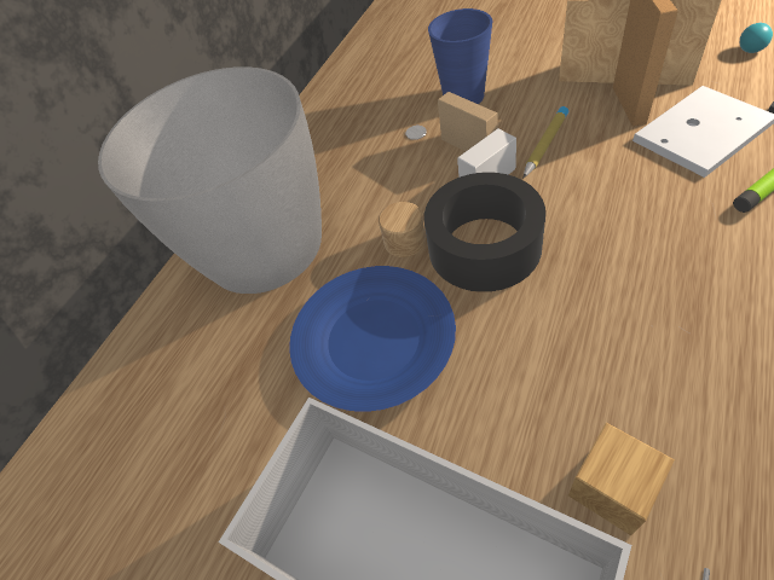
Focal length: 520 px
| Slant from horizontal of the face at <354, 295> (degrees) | 25 |
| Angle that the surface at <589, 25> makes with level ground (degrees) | 90 |
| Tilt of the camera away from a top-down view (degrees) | 37 |
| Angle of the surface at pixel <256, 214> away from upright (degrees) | 5 |
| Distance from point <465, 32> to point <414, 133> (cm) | 13.6 |
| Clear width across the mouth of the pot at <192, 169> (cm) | 17.3 |
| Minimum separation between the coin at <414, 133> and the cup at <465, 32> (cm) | 4.9 |
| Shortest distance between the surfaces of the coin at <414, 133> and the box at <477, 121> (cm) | 2.3 |
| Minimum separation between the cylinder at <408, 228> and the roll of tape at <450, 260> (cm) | 0.4 |
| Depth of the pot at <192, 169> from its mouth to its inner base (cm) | 15.2 |
